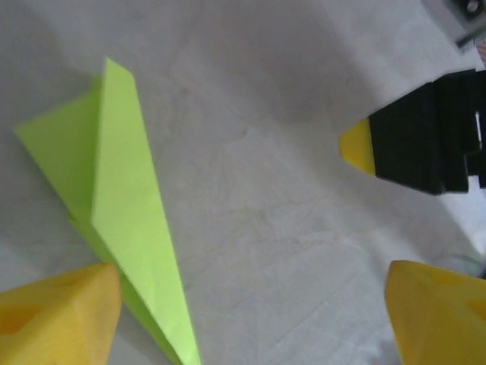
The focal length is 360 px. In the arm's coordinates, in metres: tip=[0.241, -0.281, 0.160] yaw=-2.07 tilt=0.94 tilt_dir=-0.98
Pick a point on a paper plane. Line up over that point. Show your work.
Paper plane: at (117, 200)
Going straight down, the gripper lands at: (130, 279)
Gap right in the image ~ -0.012 m
Gap up in the image ~ 0.040 m
Image right, in the arm's axes = (cos(yaw), sin(yaw)) = (cos(-2.07), sin(-2.07)) = (-0.479, -0.878)
Image up, in the arm's axes = (-sin(yaw), cos(yaw)) = (0.878, -0.479)
Move = gap right * image right + gap up * image up = -0.012 * (-0.479, -0.878) + 0.040 * (0.878, -0.479) = (0.041, -0.009) m
New position = tip + move = (0.241, -0.281) + (0.041, -0.009) = (0.282, -0.290) m
Distance to move = sqrt(0.041**2 + (-0.009)**2) = 0.042 m
Already lined up (within 0.02 m)? 0.042 >= 0.02, so no
